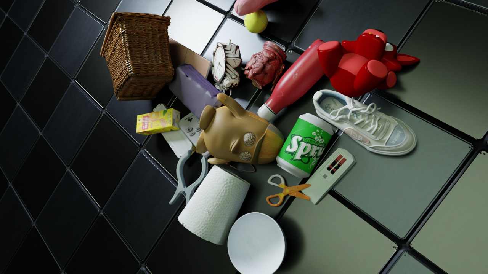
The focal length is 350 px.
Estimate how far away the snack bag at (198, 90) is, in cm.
99.1
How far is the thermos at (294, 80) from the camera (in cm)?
87.0
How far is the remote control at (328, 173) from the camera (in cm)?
80.7
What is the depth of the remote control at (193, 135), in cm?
99.1
